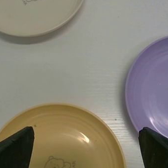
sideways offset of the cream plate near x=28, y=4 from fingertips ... 10.3 cm left
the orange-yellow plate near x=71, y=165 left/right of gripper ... left
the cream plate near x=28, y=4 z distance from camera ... 34.6 cm
